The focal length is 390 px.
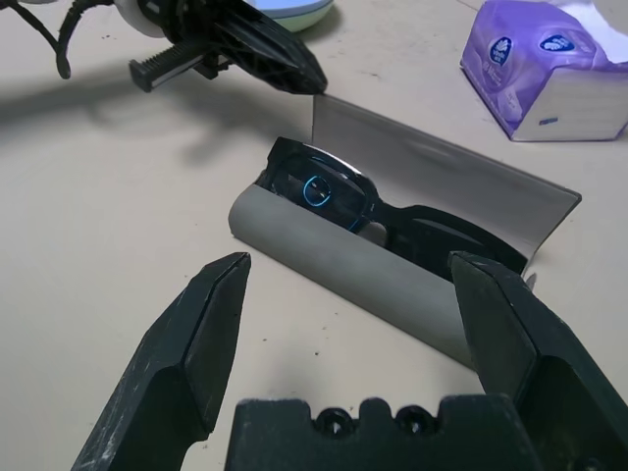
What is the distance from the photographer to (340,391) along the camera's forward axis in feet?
0.544

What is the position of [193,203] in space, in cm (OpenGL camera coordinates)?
(-6.9, 1.8, -23.0)

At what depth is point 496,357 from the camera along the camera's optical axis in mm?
93

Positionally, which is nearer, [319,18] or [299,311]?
[299,311]

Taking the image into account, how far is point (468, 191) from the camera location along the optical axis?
8.81 inches

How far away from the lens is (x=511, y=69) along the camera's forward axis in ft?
0.969

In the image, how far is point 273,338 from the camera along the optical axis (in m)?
0.179

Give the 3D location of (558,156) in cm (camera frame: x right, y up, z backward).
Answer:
(19.2, 6.0, -29.6)

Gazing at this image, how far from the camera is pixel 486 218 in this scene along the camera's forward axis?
22.6 cm

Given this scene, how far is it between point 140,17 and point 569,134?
1.066 feet

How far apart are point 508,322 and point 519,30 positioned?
0.295m

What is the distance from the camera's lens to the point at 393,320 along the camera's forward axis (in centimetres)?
18.8

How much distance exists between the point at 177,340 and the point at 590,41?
0.342 metres

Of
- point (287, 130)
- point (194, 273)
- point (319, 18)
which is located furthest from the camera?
point (319, 18)

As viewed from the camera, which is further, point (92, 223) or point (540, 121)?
point (540, 121)

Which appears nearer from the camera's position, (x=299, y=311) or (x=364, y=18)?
(x=299, y=311)

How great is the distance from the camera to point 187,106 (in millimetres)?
296

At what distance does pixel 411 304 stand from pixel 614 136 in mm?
265

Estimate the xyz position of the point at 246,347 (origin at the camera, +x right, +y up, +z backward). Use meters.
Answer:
(-0.029, -0.052, -0.174)

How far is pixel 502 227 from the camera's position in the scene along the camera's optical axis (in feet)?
0.737

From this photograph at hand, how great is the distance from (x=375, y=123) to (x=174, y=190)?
0.128m

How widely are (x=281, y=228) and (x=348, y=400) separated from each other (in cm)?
9.0

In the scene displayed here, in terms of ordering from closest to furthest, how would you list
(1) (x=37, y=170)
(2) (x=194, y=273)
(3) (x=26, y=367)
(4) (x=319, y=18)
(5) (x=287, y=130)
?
(3) (x=26, y=367)
(2) (x=194, y=273)
(1) (x=37, y=170)
(5) (x=287, y=130)
(4) (x=319, y=18)
